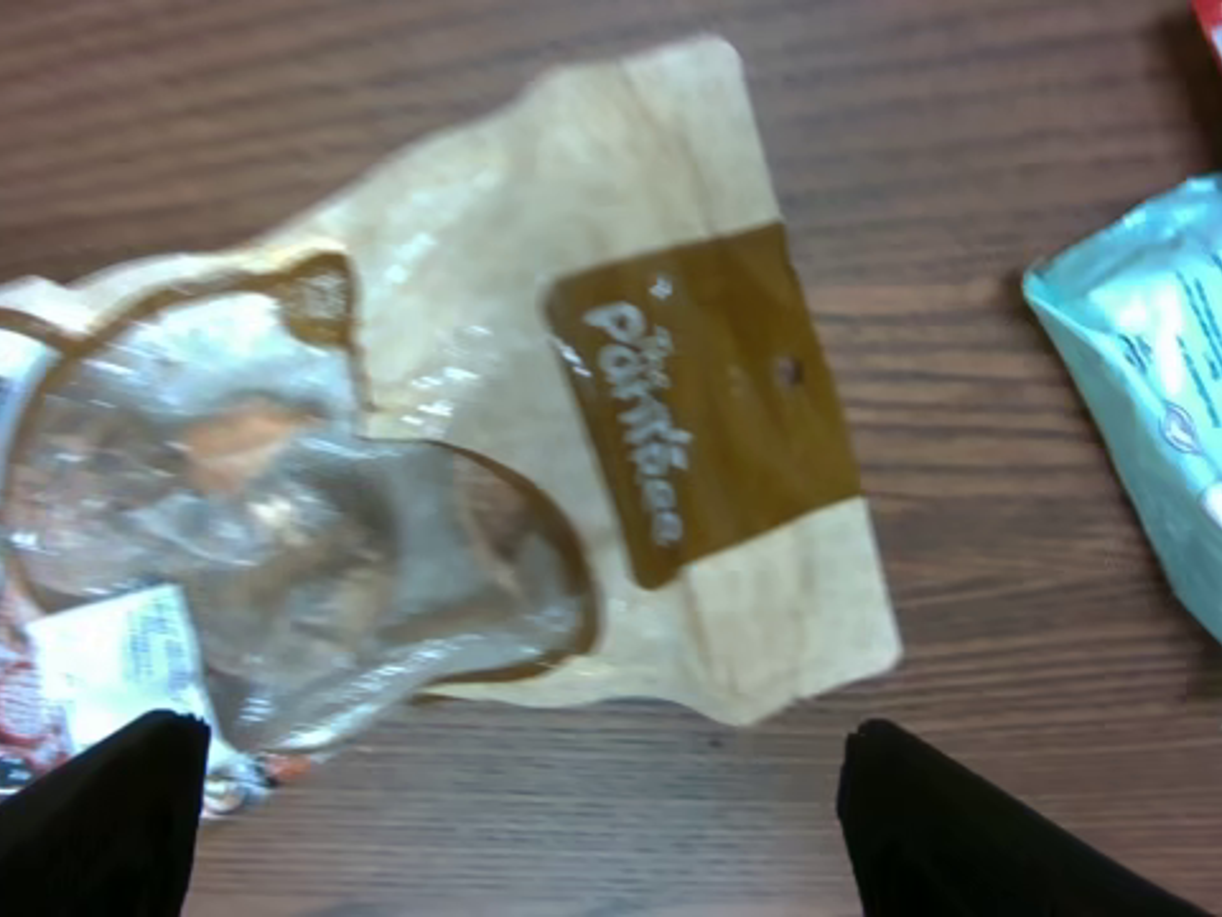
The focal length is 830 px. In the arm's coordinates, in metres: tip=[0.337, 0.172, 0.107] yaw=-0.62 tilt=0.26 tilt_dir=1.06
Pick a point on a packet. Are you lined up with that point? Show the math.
Packet: at (1172, 301)
Spot straight below the gripper: (542, 518)
Offset right in the picture ≈ 0.131 m
Offset up in the picture ≈ 0.054 m
Picture right, in the arm's axes = (cos(yaw), sin(yaw)) = (cos(-0.62), sin(-0.62)) = (0.814, -0.581)
Picture up, in the arm's axes = (-sin(yaw), cos(yaw)) = (0.581, 0.814)
Move = offset right × picture right + offset up × picture up = 0.131 × (0.814, -0.581) + 0.054 × (0.581, 0.814) = (0.138, -0.032) m
Target = tip + move = (0.337, 0.172) + (0.138, -0.032) = (0.475, 0.140) m
Distance to move = √(0.138² + (-0.032)²) = 0.142 m
Lined up (within 0.02 m)? 0.142 ≥ 0.02, so no
